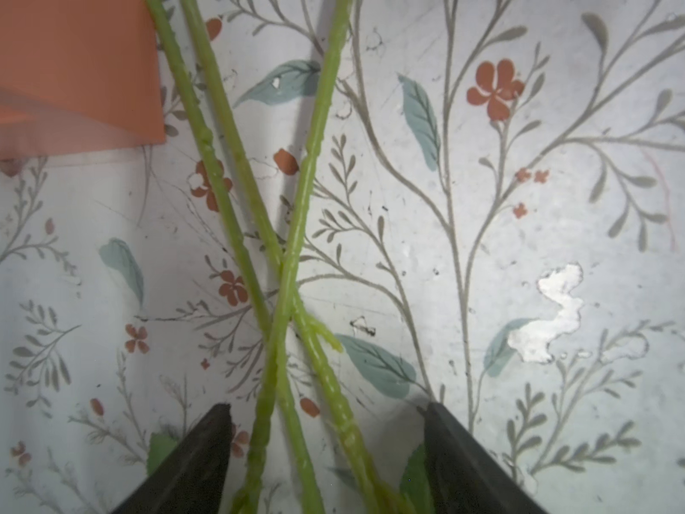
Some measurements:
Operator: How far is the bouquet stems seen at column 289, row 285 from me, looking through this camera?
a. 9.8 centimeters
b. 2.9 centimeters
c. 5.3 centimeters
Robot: a
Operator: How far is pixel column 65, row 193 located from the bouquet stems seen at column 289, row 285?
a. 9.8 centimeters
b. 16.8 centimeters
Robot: a
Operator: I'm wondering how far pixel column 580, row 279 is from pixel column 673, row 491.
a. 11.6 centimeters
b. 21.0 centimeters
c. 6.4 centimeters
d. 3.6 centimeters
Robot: c
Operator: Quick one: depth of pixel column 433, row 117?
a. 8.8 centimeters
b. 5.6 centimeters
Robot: a
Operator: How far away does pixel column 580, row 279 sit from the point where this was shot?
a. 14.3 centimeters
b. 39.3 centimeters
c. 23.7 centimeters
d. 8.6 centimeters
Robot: d
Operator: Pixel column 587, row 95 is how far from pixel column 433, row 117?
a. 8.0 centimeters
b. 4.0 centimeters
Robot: b
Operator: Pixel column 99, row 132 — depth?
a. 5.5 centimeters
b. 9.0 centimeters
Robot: b
